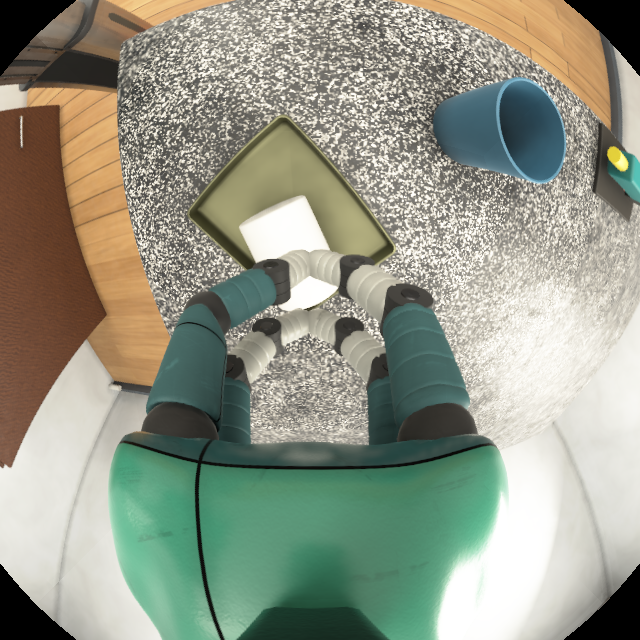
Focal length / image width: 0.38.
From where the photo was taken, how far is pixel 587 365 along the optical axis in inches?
19.20

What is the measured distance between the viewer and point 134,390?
1592 mm

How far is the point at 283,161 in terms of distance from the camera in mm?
201

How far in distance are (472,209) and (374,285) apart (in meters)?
0.25

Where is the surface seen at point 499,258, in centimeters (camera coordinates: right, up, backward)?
(25.3, 8.7, -26.8)

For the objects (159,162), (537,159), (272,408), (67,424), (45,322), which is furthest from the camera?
(67,424)

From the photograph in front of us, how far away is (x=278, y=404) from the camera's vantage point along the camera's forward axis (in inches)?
17.42

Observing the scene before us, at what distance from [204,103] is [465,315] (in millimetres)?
437

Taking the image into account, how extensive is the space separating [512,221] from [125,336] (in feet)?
6.48

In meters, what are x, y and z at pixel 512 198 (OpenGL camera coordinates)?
(0.249, 0.157, -0.215)

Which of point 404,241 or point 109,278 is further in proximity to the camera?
point 109,278

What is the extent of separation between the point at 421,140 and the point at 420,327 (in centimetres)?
23.7

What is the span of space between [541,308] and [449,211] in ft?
0.99

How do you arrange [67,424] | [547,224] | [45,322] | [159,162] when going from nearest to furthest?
[159,162], [547,224], [45,322], [67,424]

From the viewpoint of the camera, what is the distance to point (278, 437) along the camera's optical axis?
1.747 feet

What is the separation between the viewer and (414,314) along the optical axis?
70mm

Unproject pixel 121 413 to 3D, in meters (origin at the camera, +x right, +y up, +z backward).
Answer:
(-1.748, -0.823, -1.516)

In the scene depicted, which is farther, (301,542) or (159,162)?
(159,162)

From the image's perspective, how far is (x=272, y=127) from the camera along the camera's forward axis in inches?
6.75

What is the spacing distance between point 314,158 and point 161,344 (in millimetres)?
1602

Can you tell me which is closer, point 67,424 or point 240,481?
point 240,481

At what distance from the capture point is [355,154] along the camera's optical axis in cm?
20.1

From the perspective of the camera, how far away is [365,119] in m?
0.18
